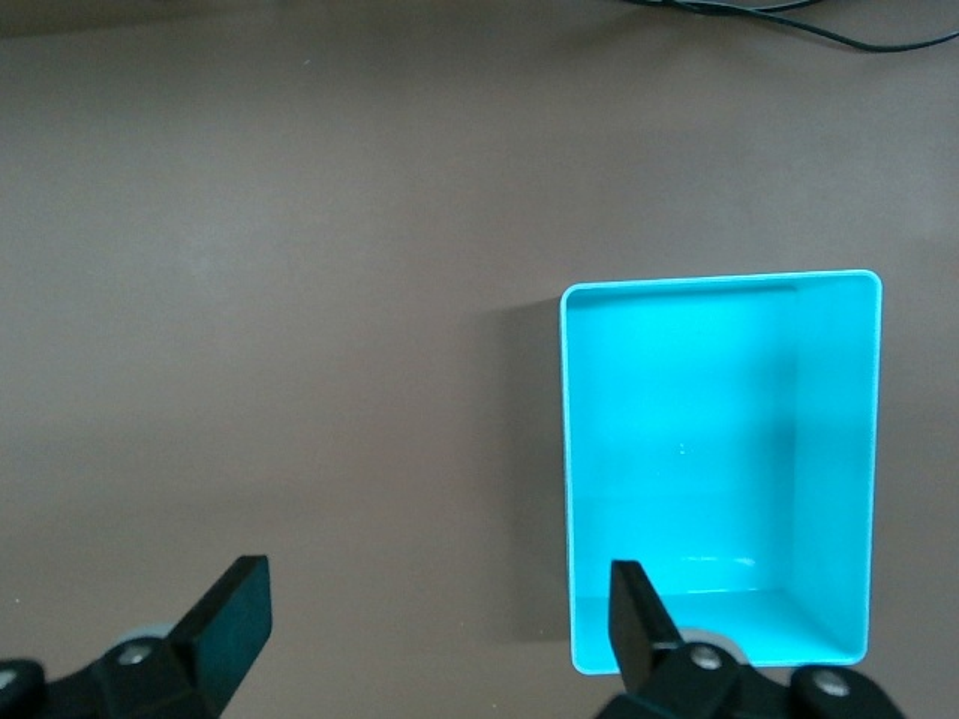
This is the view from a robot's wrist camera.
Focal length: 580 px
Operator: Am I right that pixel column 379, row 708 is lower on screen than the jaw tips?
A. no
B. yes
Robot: B
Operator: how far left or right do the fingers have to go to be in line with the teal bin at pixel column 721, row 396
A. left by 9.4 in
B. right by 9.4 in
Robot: B
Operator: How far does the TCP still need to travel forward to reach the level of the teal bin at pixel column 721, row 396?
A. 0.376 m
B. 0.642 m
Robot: A
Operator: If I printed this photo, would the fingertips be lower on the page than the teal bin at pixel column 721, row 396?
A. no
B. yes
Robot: B
